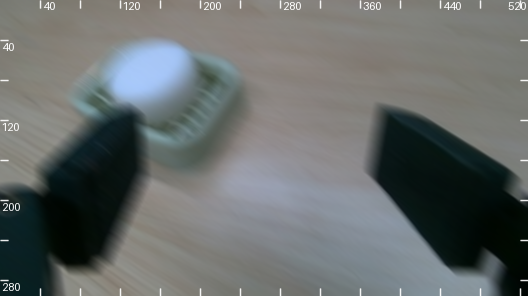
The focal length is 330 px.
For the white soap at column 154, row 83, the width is 63 millimetres.
